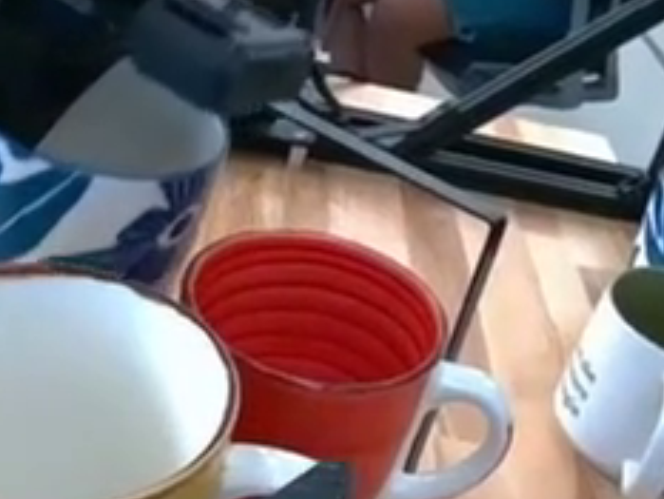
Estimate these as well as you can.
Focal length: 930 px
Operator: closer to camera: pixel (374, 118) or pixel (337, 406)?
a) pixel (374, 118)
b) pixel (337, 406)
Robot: b
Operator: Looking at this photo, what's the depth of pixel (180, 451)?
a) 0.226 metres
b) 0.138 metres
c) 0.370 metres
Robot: a
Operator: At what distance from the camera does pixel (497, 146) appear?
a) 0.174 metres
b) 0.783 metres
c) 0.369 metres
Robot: b
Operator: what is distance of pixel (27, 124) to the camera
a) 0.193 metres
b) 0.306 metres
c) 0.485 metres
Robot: b
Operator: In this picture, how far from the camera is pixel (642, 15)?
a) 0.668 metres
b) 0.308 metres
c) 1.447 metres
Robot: a
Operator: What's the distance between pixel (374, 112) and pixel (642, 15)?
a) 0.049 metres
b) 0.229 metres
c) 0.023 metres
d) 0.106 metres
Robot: b
